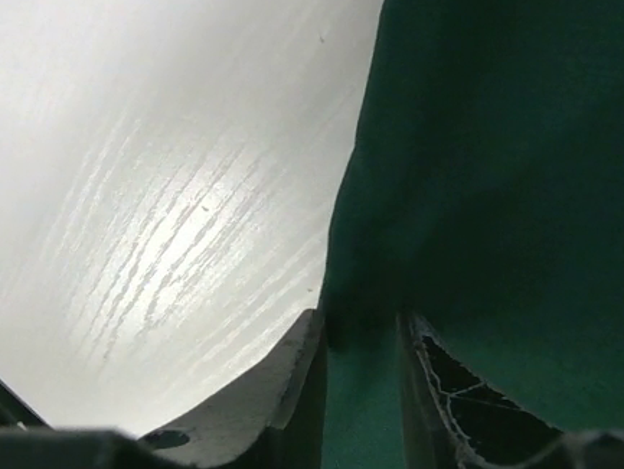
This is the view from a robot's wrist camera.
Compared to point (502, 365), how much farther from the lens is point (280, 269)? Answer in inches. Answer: 1.1
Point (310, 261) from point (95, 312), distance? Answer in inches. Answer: 3.6
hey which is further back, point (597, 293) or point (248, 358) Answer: point (248, 358)
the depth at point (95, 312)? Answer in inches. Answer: 8.5
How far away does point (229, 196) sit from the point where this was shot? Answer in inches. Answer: 6.5
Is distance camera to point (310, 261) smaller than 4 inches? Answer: No.
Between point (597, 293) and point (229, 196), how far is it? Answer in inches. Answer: 3.7
